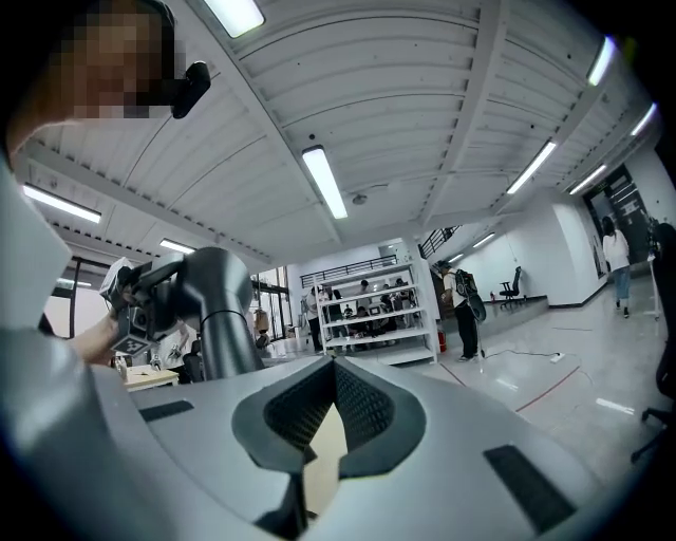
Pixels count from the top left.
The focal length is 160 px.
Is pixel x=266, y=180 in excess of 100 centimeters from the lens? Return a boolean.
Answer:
true
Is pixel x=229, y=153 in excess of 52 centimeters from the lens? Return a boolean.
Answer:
true
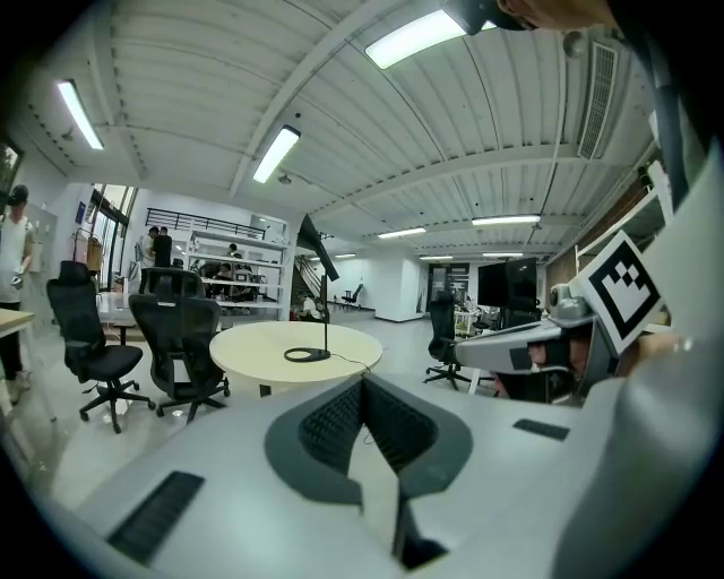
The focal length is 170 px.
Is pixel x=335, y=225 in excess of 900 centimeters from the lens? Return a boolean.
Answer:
false
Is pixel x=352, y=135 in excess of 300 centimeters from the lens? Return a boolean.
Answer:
false
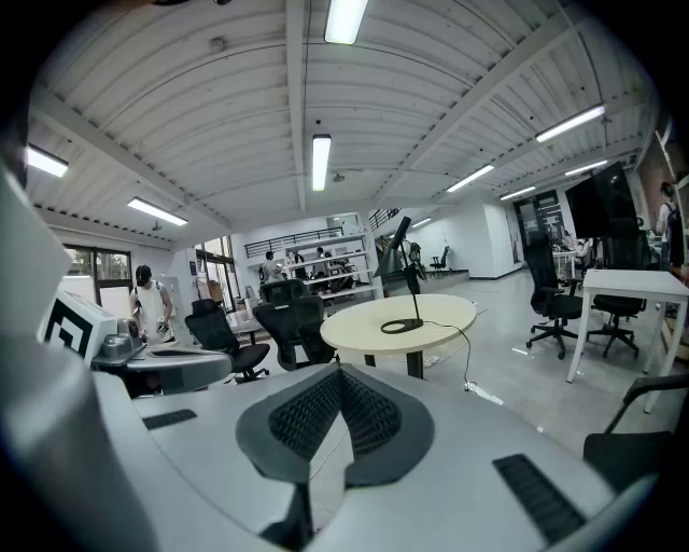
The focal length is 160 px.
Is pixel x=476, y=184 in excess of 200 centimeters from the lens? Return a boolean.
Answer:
true
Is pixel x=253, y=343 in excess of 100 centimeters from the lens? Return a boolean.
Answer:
true
